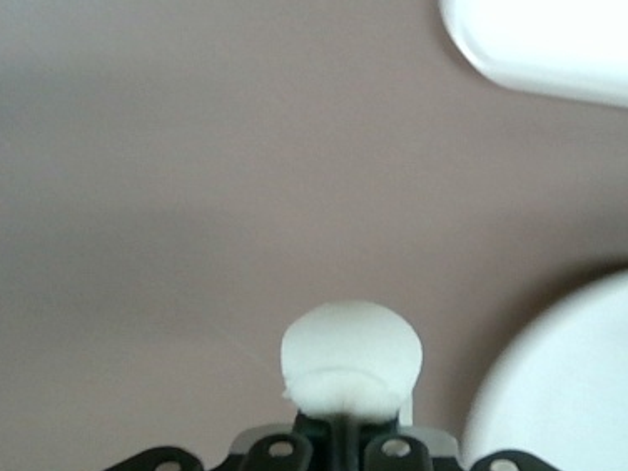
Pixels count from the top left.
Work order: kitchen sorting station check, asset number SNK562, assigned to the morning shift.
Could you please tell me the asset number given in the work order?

The asset number is SNK562.

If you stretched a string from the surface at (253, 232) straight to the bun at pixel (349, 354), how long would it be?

The surface at (253, 232) and the bun at pixel (349, 354) sit about 7.0 inches from each other.

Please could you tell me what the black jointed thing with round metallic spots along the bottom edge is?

A gripper.

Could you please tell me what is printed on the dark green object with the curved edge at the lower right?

It's white, not dark green, with no visible print.

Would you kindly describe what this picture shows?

A black gripper at the bottom edge appears to hold a pale, rounded object above a plain brownish-grey surface, with two white, round-edged objects partly visible on the right.

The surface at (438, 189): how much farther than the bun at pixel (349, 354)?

The distance from the camera to the surface at (438, 189) exceeds that to the bun at pixel (349, 354) by 6.3 inches.

